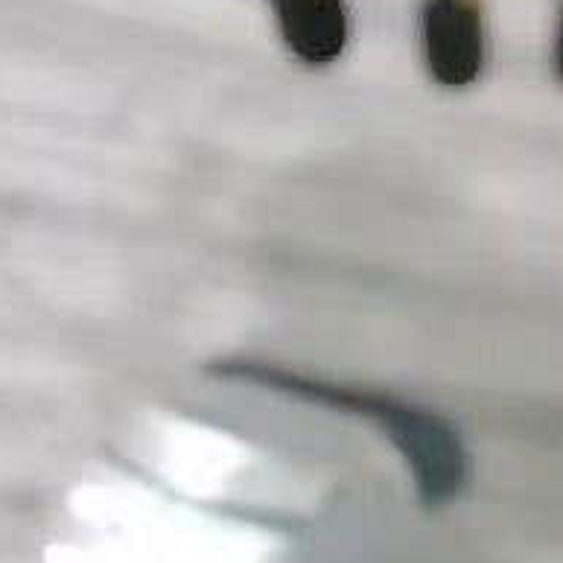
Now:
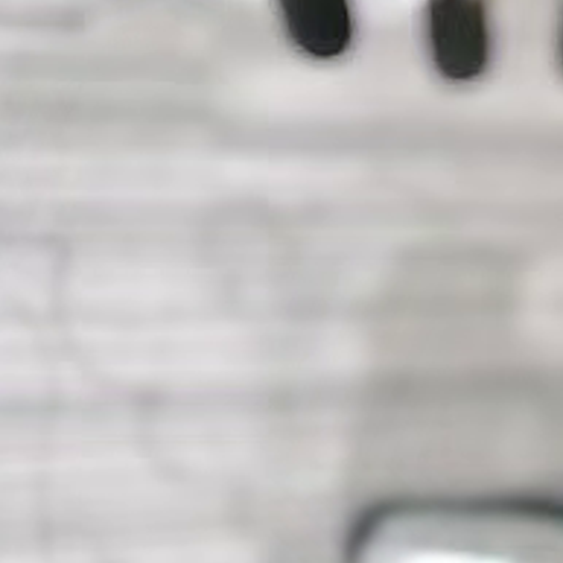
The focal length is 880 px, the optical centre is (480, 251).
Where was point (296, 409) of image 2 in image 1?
[167, 252]
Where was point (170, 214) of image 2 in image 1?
[80, 18]
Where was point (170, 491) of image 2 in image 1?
[15, 301]
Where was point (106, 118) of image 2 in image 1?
out of view
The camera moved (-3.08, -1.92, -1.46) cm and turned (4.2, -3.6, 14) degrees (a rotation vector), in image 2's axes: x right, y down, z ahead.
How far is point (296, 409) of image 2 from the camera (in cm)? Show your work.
Match in image 1: (167, 252)
Lens distortion: small
Corrected for the turn = (167, 252) rotated by (-4.2, 3.6, -14) degrees = (243, 383)
Shift in x = 243 − 296 = -53 px
Pixels from centre = 243 − 480 = -237 px
Depth = (focal length × move right − pixels from centre × move ahead) / shift = (880 × (-3.08) − (-237) × (-1.46)) / (-53) = (-2710.4 − 346.02) / (-53) = -3056.42 / (-53) = 57.7 cm
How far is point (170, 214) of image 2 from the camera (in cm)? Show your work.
Match in image 1: (80, 18)
Lens distortion: small
Corrected for the turn = (80, 18) rotated by (-4.2, 3.6, -14) degrees = (114, 183)
Shift in x = 114 − 170 = -56 px
Pixels from centre = 114 − 480 = -366 px
Depth = (focal length × move right − pixels from centre × move ahead) / shift = (880 × (-3.08) − (-366) × (-1.46)) / (-56) = (-2710.4 − 534.36) / (-56) = -3244.76 / (-56) = 57.9 cm
